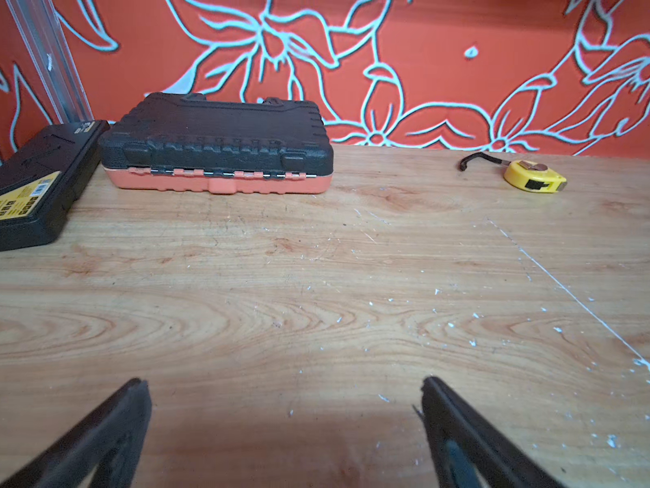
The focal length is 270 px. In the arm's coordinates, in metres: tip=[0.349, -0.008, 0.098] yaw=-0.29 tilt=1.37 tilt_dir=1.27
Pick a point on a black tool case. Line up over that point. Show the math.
Black tool case: at (10, 214)
Where the gripper would land: (278, 467)
Offset right in the picture: about -0.247 m
Offset up in the picture: about 0.162 m
Picture right, in the arm's axes = (cos(yaw), sin(yaw)) = (cos(-0.29), sin(-0.29)) = (0.958, -0.286)
Picture up, in the arm's axes = (-sin(yaw), cos(yaw)) = (0.286, 0.958)
Move = offset right * picture right + offset up * picture up = -0.247 * (0.958, -0.286) + 0.162 * (0.286, 0.958) = (-0.190, 0.226) m
Goal = tip + move = (0.349, -0.008) + (-0.190, 0.226) = (0.159, 0.218) m
Distance to move = sqrt((-0.190)^2 + 0.226^2) = 0.295 m
Lined up already (within 0.02 m)? 0.295 >= 0.02, so no
